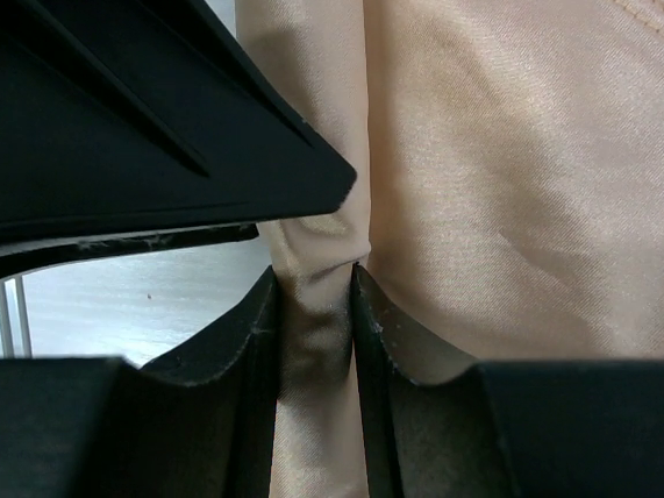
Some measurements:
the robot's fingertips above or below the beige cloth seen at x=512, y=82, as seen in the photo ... below
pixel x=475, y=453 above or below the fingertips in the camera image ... below
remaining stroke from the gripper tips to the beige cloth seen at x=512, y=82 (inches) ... 1.1
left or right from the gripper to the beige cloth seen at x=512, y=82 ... right
